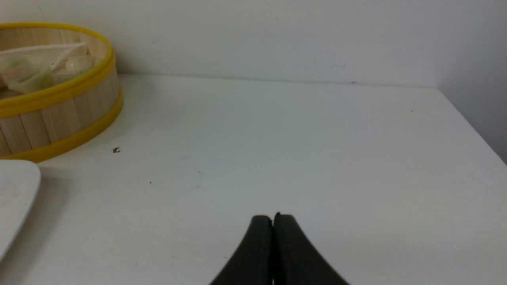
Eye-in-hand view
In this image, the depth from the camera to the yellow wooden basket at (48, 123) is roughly 0.363 m.
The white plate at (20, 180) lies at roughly 0.318 m from the camera.
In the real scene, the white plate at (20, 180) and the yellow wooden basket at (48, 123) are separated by 0.070 m, point to point.
